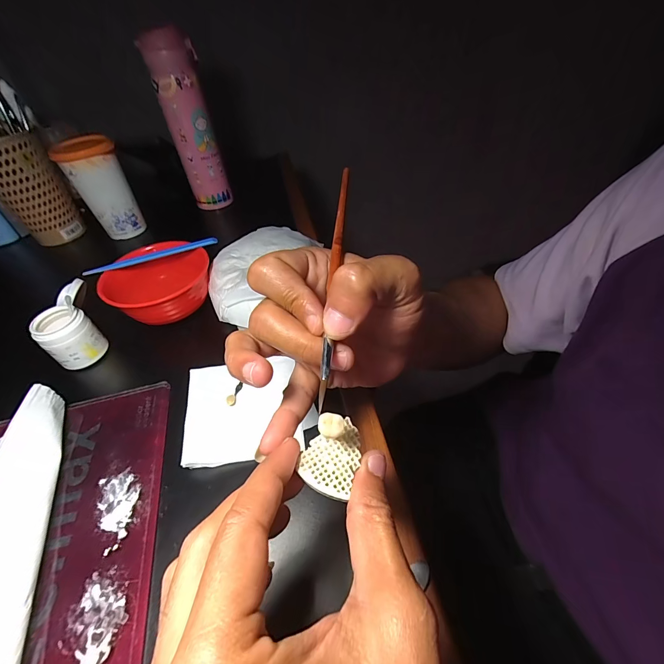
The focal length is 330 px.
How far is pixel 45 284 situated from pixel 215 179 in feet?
1.129

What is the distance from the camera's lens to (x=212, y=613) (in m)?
0.093

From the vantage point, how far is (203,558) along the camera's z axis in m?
0.121

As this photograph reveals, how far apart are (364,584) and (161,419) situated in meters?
0.227

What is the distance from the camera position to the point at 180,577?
0.383 feet

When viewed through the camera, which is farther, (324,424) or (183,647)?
(324,424)

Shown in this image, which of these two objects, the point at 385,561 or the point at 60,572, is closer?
the point at 385,561

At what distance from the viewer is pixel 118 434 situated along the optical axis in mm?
268

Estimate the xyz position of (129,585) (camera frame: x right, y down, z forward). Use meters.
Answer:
(-0.121, 0.151, 0.196)

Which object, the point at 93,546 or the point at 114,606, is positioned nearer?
the point at 114,606

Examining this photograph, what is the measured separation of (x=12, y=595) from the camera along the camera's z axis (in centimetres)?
18.7

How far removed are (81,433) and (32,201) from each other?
15.33 inches

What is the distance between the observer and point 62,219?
19.78 inches

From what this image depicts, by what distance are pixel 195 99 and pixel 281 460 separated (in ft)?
1.701

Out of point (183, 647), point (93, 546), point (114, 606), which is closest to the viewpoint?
point (183, 647)

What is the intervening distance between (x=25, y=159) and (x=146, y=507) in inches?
19.39

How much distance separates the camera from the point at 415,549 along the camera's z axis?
202 mm

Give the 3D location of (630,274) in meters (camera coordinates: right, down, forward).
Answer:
(0.200, -0.039, 0.221)

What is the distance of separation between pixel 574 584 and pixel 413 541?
245mm

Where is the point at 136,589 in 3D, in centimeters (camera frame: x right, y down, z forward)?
(-11.6, 15.2, 19.5)

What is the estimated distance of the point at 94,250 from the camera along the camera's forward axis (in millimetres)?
547

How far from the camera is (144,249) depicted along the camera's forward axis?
0.374 meters

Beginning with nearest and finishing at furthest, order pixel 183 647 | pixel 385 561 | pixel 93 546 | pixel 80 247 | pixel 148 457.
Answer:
1. pixel 183 647
2. pixel 385 561
3. pixel 93 546
4. pixel 148 457
5. pixel 80 247
